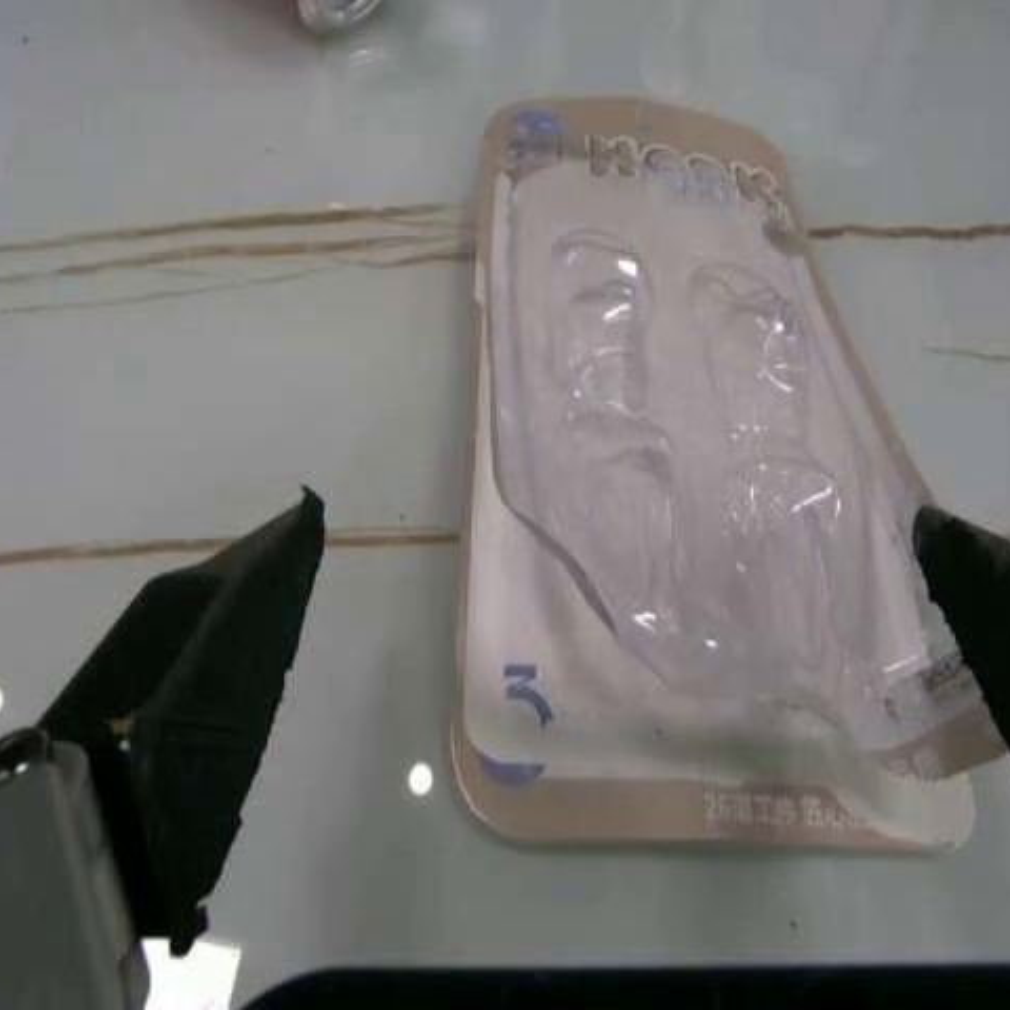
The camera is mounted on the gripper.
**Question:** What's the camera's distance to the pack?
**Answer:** 171 mm

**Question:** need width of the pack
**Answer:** 114 mm

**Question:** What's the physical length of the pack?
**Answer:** 194 mm

